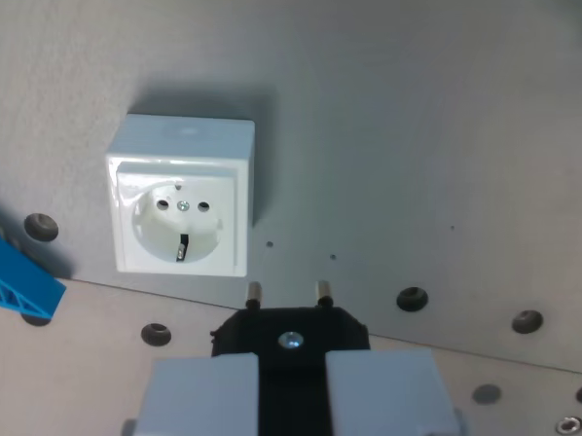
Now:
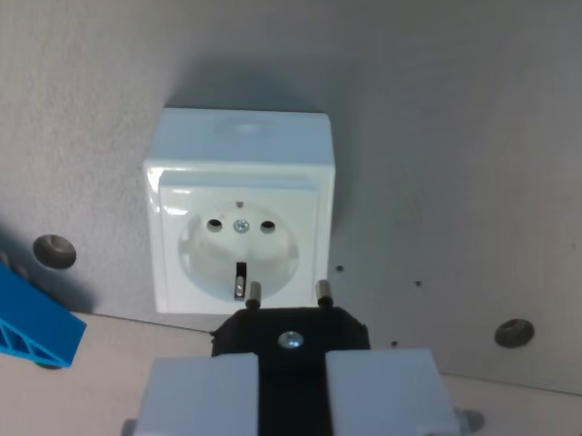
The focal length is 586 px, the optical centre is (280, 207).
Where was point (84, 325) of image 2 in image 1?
[64, 288]
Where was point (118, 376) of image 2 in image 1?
[92, 332]
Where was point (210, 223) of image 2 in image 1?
[159, 203]
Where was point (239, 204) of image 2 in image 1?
[178, 187]
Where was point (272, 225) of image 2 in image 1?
[207, 205]
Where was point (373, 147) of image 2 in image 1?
[290, 147]
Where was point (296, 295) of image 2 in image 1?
[223, 258]
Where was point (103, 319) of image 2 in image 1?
[80, 283]
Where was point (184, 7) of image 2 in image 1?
[141, 38]
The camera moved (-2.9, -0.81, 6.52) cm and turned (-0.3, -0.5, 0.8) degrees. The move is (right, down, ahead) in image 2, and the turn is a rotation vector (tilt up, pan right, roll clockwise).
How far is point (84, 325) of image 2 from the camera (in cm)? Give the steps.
In image 1: (64, 288)
Lens distortion: small
With the camera's turn undone = (64, 288) rotated by (0.3, 0.5, -0.8) degrees = (71, 288)
Parallax in y = 288 - 325 = -37 px
Pixels from centre = 288 - 207 = 81 px
Depth = (focal length * move down - pixels from centre * move ahead) / parallax = (586 * (-0.81) - 81 * 6.52) / (-37) = (-474.66 - 528.12) / (-37) = -1002.78 / (-37) = 27.1 cm
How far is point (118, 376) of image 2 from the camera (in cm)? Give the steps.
In image 1: (92, 332)
Lens distortion: small
With the camera's turn undone = (92, 332) rotated by (0.3, 0.5, -0.8) degrees = (100, 331)
Parallax in y = 331 - 376 = -45 px
Pixels from centre = 331 - 207 = 124 px
Depth = (focal length * move down - pixels from centre * move ahead) / parallax = (586 * (-0.81) - 124 * 6.52) / (-45) = (-474.66 - 808.48) / (-45) = -1283.14 / (-45) = 28.5 cm
